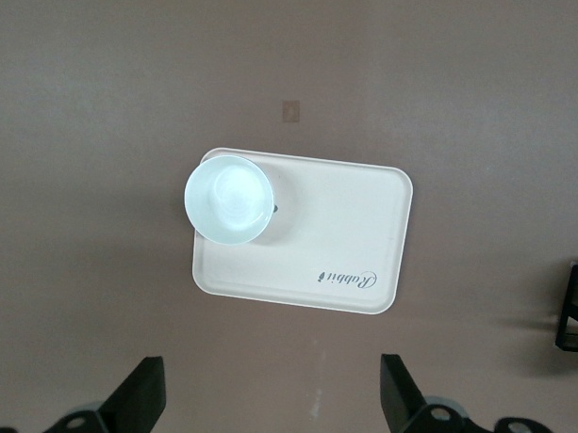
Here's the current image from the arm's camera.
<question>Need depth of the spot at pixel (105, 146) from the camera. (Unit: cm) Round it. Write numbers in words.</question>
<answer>Fifty-five centimetres</answer>
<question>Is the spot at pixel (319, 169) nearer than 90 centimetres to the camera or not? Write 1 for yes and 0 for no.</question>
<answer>1</answer>
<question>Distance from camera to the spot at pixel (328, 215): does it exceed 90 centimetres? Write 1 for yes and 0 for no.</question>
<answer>0</answer>
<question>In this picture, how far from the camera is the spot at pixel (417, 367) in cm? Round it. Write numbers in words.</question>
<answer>Fifty-six centimetres</answer>
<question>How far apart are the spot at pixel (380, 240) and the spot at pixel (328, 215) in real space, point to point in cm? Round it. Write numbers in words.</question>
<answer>Nine centimetres</answer>
